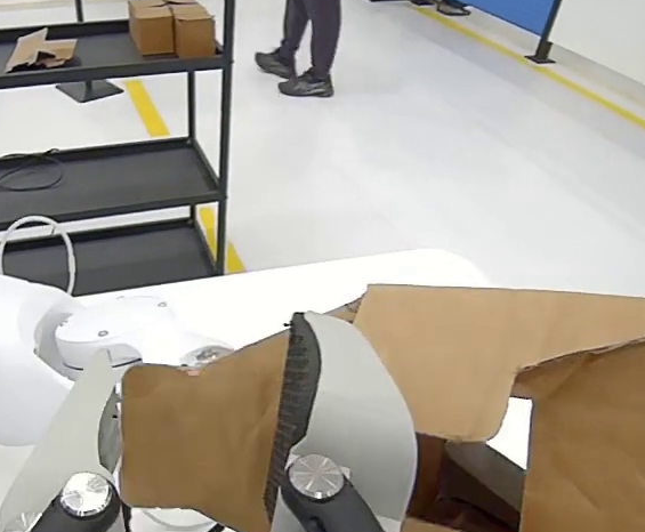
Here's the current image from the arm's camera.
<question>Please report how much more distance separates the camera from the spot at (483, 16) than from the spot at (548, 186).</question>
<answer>Approximately 5.9 feet.</answer>
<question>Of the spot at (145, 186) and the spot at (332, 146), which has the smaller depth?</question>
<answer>The spot at (145, 186).</answer>
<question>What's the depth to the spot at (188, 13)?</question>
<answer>Approximately 4.3 feet.</answer>
